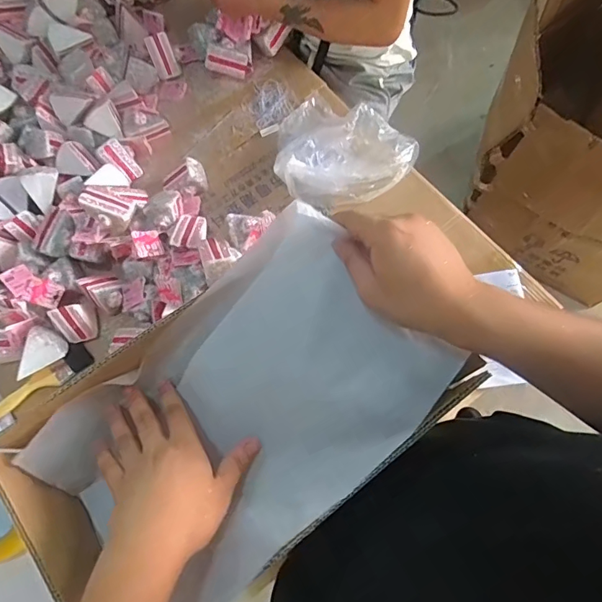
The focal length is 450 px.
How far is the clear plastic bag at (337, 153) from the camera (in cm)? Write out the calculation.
Edges: (276, 155), (418, 155)
Physical size ≈ 29.1 cm
Size in pixels = 418 - 276 = 142 px
Depth = focal length × physical size / size in pixels = 450 × 29.1 / 142 = 92.2 cm
